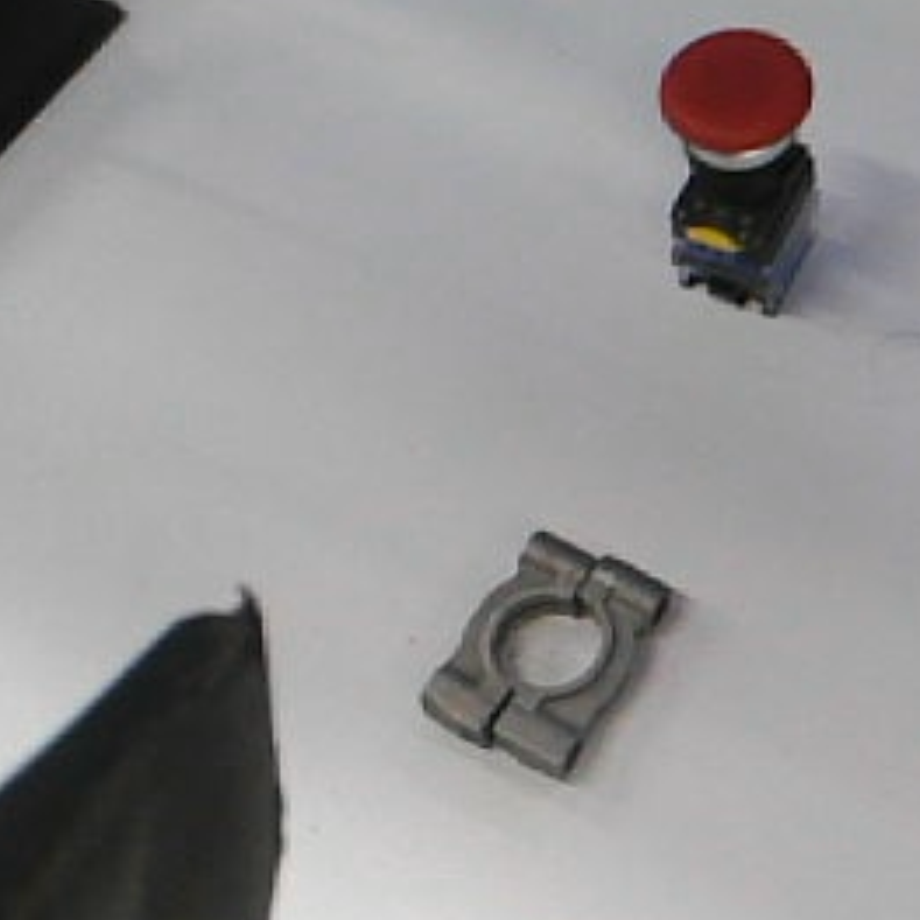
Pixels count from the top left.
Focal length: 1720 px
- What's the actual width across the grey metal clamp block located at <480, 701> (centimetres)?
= 4.0
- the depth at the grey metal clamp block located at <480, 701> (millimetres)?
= 401
